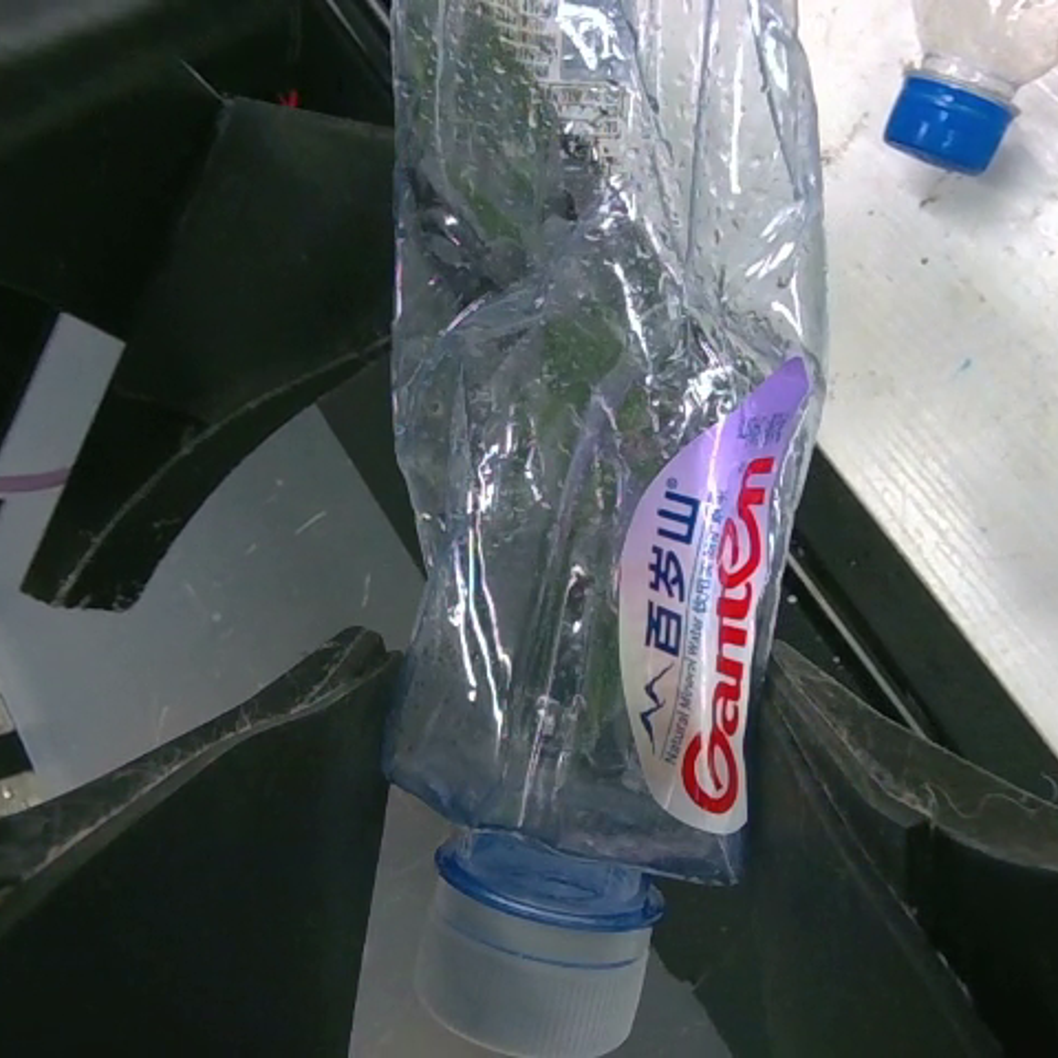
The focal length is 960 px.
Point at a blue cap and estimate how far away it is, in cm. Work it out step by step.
Position in the image: (948, 122)
Edge pixels: (895, 106), (999, 144)
Span in the image = sqrt((999 - 895)**2 + (144 - 106)**2) = 111 px
Physical span ~ 2.9 cm
Distance from the camera = focal length * physical span / span in the image = 960 * 2.9 / 111 = 25.1 cm
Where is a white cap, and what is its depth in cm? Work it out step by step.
Position in the image: (527, 970)
Edge pixels: (422, 941), (644, 975)
Span in the image = sqrt((644 - 422)**2 + (975 - 941)**2) = 225 px
Physical span ~ 2.8 cm
Distance from the camera = focal length * physical span / span in the image = 960 * 2.8 / 225 = 11.9 cm
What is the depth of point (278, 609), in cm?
47.7
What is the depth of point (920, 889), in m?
0.068
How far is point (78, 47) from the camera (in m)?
0.091
